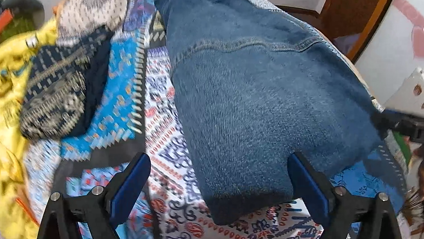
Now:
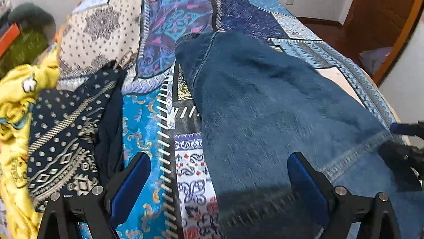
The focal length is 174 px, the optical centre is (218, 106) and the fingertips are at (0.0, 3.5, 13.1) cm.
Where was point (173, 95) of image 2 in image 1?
[150, 28]
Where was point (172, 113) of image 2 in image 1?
[148, 36]
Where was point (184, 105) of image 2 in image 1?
[157, 31]
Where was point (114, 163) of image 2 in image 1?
[100, 80]
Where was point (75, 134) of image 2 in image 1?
[71, 66]
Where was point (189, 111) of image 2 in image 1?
[160, 34]
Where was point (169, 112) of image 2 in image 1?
[146, 36]
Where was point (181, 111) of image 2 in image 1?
[154, 35]
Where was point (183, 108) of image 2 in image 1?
[156, 33]
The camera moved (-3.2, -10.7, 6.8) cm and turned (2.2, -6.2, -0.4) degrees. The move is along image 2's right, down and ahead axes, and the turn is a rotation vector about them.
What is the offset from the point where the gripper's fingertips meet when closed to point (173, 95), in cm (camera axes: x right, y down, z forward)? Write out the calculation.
Match in image 1: (150, 28)
Lens distortion: too large to triangulate
Estimated depth ≈ 19.9 cm
Right of the camera ≈ -5.4 cm
Down from the camera ≈ -1.3 cm
Offset = (right, down, depth) − fingertips = (-5.4, -1.3, 19.9) − (0.0, 3.5, 13.1) = (-5.4, -4.8, 6.8) cm
Would the fingertips close on that exact spot? no
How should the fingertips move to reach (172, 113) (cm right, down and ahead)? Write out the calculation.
Match in image 1: (148, 36)
Lens distortion: too large to triangulate
Estimated depth ≈ 18.7 cm
Right of the camera ≈ -5.2 cm
Down from the camera ≈ 0.8 cm
Offset = (right, down, depth) − fingertips = (-5.2, 0.8, 18.7) − (0.0, 3.5, 13.1) = (-5.2, -2.7, 5.6) cm
Would the fingertips close on that exact spot? no
